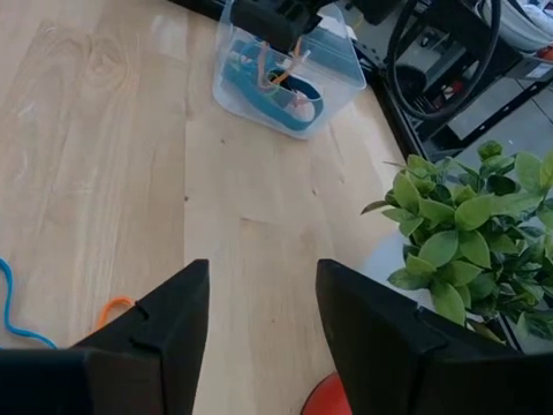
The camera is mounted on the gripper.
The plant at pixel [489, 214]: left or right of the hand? right
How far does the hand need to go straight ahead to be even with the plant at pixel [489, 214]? roughly 8 centimetres
